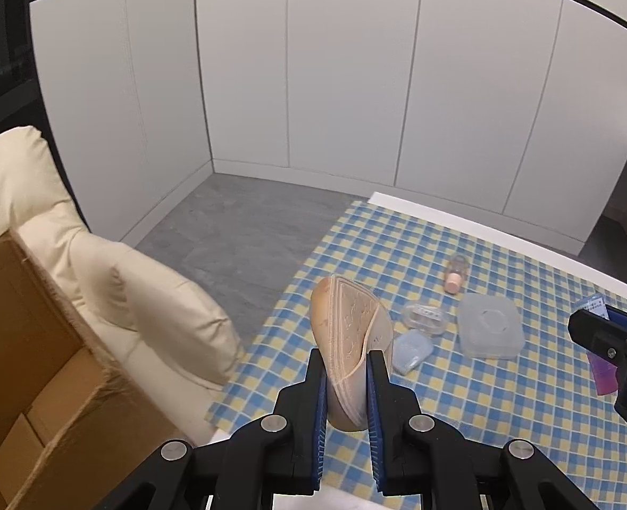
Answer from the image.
* **distance from camera to the spot at pixel x=442, y=453 (inches):** 2.3
* **Euclidean distance the light blue pouch at pixel x=411, y=352 to the small pink bottle at pixel x=455, y=276 (inches):** 5.2
* **the blue-and-yellow checked cloth at pixel x=504, y=424 vs the translucent square box at pixel x=491, y=327 nearer camera:** blue-and-yellow checked cloth
* **extra camera distance the light blue pouch at pixel x=411, y=352 compared to the flat beige-pink shield-shaped compact at pixel x=345, y=328 (inches):** 8.2
* **distance camera to the small pink bottle at pixel x=455, y=276 (inches):** 15.7
* **the spot at pixel x=602, y=334 depth from viewpoint (inches):** 4.3
* **lens-to-spot at pixel x=498, y=438 distance (inches):** 10.1
